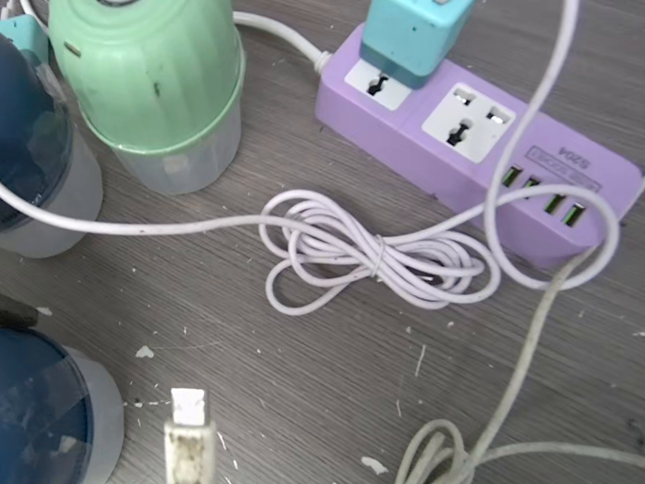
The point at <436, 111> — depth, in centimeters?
around 24.1 centimeters
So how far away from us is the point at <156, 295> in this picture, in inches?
around 8.9 inches
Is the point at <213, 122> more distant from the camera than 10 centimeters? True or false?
true
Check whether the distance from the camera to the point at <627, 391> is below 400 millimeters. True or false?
true
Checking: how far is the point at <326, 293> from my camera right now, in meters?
around 0.224 meters
